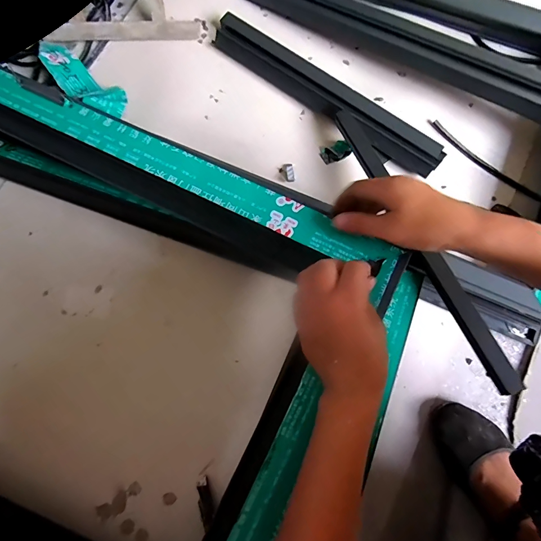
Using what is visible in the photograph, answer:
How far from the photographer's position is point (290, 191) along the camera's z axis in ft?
1.746

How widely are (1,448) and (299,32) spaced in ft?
2.907

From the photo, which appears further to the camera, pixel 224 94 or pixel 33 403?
pixel 224 94

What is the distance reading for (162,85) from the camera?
0.661 metres

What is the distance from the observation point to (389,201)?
12.55 inches

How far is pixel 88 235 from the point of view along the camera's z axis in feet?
1.938

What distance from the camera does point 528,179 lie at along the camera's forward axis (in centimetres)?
60.6

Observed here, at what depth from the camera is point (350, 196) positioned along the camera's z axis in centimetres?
35.4

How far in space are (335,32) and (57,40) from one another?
1.810ft

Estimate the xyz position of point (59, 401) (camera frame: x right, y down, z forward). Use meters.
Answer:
(-0.320, 0.198, 0.509)

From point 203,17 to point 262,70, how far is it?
0.191 meters

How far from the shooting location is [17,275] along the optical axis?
22.59 inches

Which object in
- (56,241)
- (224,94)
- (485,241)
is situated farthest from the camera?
(224,94)

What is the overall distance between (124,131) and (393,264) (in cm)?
35.2

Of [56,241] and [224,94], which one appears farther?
[224,94]

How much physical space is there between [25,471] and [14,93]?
51.6 cm

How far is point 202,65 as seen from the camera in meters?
0.669

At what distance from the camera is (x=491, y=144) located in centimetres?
62.4

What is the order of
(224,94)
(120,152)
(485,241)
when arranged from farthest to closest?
(224,94)
(120,152)
(485,241)

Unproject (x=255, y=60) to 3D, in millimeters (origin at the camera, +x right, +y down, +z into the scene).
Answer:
(-29, -406, 655)

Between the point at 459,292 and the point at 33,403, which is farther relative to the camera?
the point at 33,403

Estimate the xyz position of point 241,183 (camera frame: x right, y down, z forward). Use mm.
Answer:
(-34, -101, 391)

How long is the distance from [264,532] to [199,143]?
0.591 m
